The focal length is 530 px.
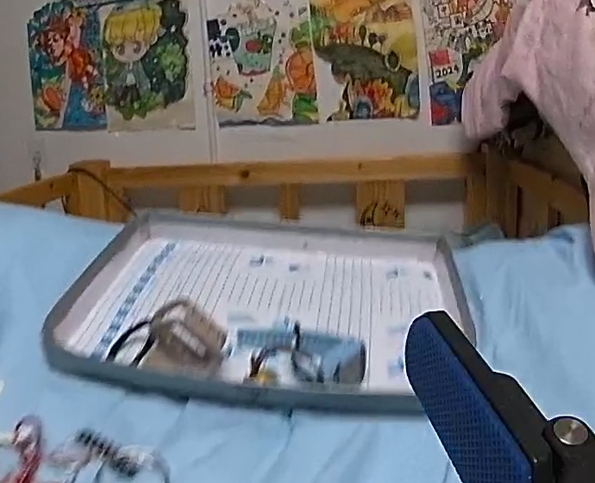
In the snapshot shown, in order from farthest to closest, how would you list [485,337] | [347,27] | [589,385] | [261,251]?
[347,27], [261,251], [485,337], [589,385]

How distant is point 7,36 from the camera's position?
4.274ft

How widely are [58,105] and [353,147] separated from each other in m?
0.82

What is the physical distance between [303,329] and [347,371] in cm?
6.5

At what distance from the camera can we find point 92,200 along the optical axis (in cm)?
129.6

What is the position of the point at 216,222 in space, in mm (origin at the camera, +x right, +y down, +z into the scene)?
(-91, -21, 592)

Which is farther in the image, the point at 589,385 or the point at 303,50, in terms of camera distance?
the point at 303,50

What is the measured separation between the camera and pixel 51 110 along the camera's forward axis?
4.423 ft

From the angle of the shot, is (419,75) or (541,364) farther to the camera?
(419,75)

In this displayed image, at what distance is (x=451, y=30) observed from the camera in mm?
1173

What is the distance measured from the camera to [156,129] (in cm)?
132.5

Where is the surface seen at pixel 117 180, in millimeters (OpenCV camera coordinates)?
(-468, -156, 1326)

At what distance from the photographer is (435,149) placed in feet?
4.12

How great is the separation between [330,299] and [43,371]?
26.8 cm

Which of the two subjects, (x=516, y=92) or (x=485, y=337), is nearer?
(x=485, y=337)

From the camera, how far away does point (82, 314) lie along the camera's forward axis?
0.46 metres

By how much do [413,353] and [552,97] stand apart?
0.62 metres

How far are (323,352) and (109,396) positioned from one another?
16.9cm

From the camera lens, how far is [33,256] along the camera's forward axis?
0.50 meters

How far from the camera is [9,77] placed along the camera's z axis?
4.387ft

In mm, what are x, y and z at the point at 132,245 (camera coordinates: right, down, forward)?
(-182, 6, 569)

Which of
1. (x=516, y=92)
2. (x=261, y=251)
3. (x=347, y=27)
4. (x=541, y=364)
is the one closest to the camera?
(x=541, y=364)

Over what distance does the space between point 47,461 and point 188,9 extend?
46.76 inches
